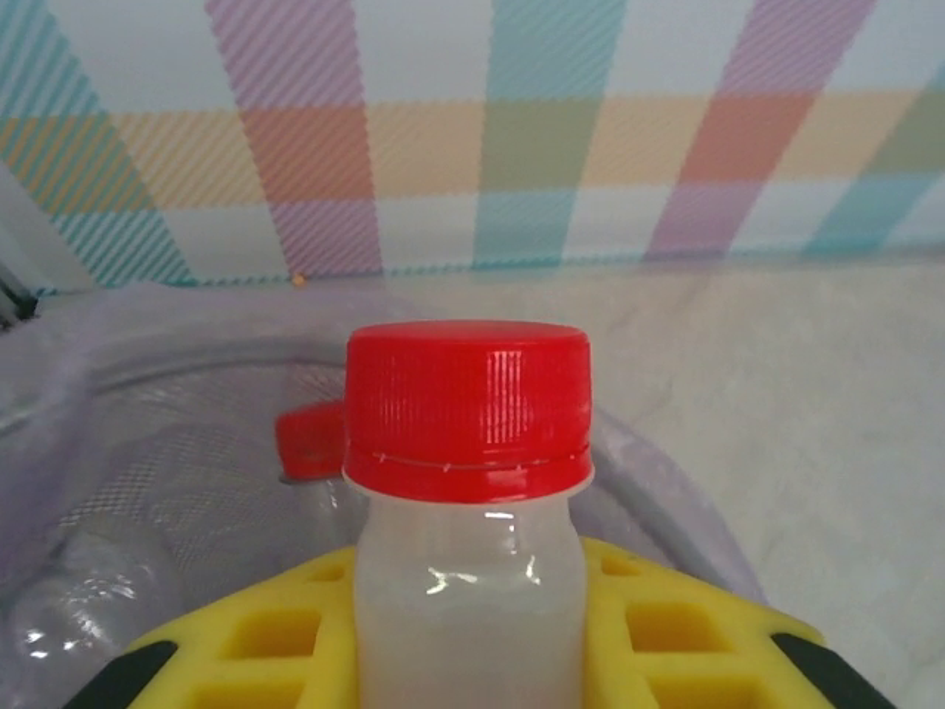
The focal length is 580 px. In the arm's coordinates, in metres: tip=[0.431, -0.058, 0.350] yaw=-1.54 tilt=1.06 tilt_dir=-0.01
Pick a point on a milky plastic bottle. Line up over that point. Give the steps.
Milky plastic bottle: at (465, 590)
Spot straight below the gripper: (468, 575)
Gap right in the picture ≈ -0.003 m
Gap up in the picture ≈ -0.009 m
Picture right, in the arm's axes = (cos(yaw), sin(yaw)) = (cos(-1.54), sin(-1.54)) = (0.031, -1.000)
Picture up, in the arm's axes = (-sin(yaw), cos(yaw)) = (1.000, 0.031)
Move = gap right · picture right + gap up · picture up = -0.003 · (0.031, -1.000) + (-0.009) · (1.000, 0.031) = (-0.009, 0.003) m
New position = tip + move = (0.431, -0.058) + (-0.009, 0.003) = (0.422, -0.055) m
Distance to move = √((-0.009)² + 0.003²) = 0.009 m
Lined up to begin with (within 0.02 m)? 0.009 < 0.02, so yes
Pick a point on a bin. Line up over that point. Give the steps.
Bin: at (133, 443)
Spot straight below the gripper: (468, 575)
Gap right in the picture ≈ -0.103 m
Gap up in the picture ≈ 0.060 m
Picture right, in the arm's axes = (cos(yaw), sin(yaw)) = (cos(-1.54), sin(-1.54)) = (0.031, -1.000)
Picture up, in the arm's axes = (-sin(yaw), cos(yaw)) = (1.000, 0.031)
Move = gap right · picture right + gap up · picture up = -0.103 · (0.031, -1.000) + 0.060 · (1.000, 0.031) = (0.057, 0.105) m
New position = tip + move = (0.431, -0.058) + (0.057, 0.105) = (0.488, 0.047) m
Distance to move = √(0.057² + 0.105²) = 0.119 m
Lined up to begin with (within 0.02 m)? 0.119 ≥ 0.02, so no
